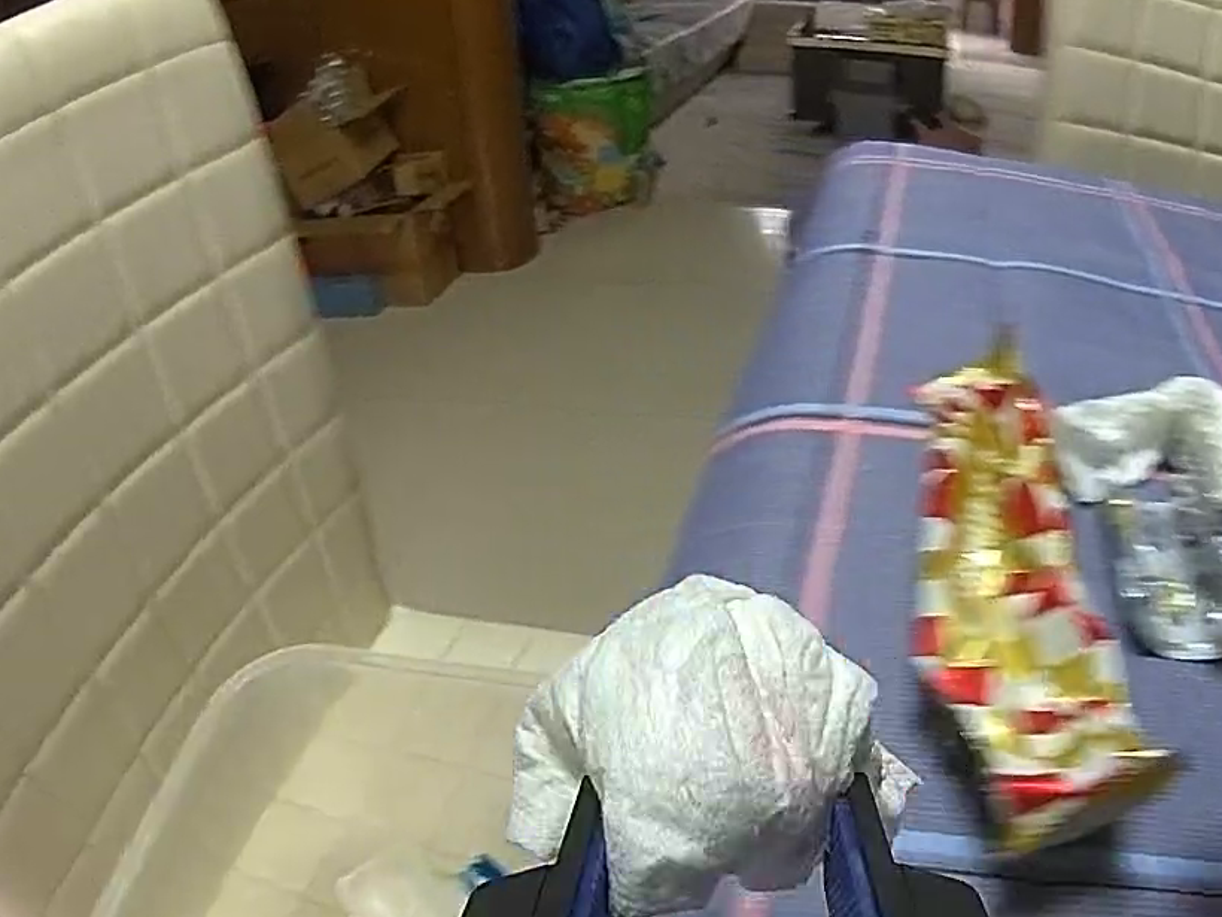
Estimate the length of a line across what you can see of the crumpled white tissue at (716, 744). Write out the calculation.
True span: about 5.2 cm
Endpoints: (532, 853), (855, 663)
Span in the image = sqrt((855 - 532)^2 + (853 - 663)^2) = 375 px
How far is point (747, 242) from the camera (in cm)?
236.4
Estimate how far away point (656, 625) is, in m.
0.122
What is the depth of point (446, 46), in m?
1.848
